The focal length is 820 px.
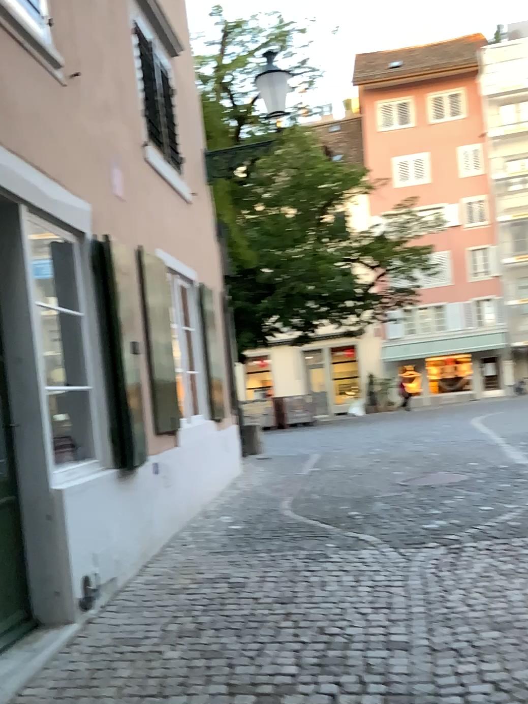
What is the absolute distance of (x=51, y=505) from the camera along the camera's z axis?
4218 millimetres

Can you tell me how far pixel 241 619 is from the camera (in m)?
4.17

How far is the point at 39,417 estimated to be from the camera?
4.27 m

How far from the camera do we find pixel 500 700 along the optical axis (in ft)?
9.72

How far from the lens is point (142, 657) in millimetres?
3730

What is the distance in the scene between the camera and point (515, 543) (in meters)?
4.80

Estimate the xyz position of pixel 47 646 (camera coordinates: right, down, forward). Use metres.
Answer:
(-1.07, 1.45, 3.94)

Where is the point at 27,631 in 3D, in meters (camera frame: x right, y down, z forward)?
(-1.21, 1.43, 4.09)

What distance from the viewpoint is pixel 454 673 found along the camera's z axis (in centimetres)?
325

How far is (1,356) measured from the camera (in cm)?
420

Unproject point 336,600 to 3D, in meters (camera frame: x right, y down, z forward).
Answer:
(0.39, 1.35, 4.37)

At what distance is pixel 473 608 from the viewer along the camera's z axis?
3.97 m
